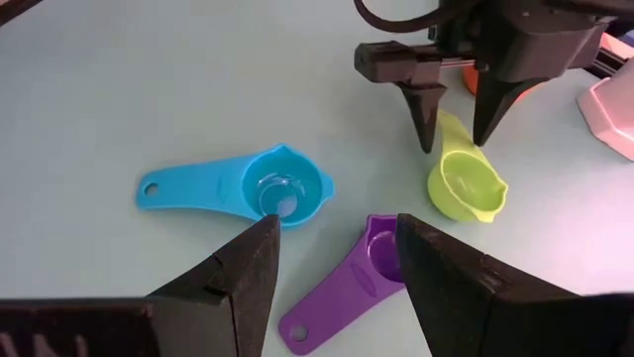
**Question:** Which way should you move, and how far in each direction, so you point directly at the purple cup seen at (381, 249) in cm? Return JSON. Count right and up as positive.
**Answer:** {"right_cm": 4.1, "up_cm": -8.7}

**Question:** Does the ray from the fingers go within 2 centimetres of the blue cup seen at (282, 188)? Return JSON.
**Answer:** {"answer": false}

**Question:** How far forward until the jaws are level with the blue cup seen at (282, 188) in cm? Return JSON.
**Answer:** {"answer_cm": 13.9}

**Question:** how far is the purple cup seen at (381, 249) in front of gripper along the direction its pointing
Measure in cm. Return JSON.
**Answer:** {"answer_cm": 12.6}

